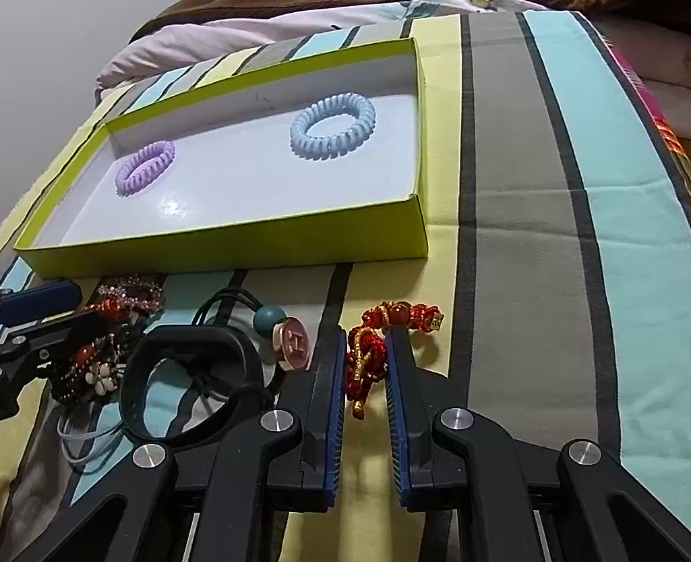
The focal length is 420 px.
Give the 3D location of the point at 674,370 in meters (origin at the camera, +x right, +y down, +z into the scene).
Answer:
(0.109, 0.034, 0.105)

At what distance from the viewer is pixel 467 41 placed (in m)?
0.274

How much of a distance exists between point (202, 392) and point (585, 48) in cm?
31.3

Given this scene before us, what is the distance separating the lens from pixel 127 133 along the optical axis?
0.312 meters

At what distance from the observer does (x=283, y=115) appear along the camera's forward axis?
0.267 m

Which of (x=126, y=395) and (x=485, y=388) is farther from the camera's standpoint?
(x=126, y=395)

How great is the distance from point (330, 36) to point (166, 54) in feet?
1.389

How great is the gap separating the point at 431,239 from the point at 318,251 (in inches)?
1.88

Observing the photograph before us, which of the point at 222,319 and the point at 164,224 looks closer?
the point at 222,319

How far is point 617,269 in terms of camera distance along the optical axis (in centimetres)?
13.4

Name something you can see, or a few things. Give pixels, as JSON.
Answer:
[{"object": "red-and-gold beaded charm bracelet", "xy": [375, 345]}]

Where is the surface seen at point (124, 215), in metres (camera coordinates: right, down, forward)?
(-0.154, -0.042, 0.256)

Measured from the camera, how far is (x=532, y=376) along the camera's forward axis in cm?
12.6

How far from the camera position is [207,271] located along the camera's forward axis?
0.657ft

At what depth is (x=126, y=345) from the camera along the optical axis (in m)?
0.172

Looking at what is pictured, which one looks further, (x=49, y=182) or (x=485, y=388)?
(x=49, y=182)

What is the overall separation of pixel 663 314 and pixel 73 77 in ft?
5.119

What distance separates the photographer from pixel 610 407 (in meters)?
0.109
